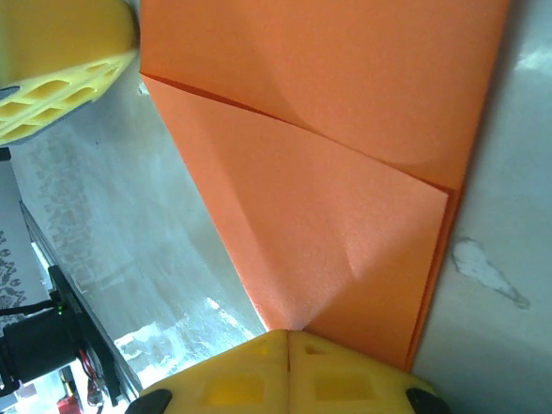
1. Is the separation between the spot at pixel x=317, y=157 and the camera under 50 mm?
no
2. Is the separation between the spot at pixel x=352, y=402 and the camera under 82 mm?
yes
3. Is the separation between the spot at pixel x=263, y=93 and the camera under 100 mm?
yes
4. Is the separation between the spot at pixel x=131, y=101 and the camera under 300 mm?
yes
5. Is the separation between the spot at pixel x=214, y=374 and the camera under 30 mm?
no
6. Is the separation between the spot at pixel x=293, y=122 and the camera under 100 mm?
yes
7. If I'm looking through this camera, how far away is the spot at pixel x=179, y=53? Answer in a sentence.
The range from the camera to the spot at pixel x=179, y=53 is 96 mm.
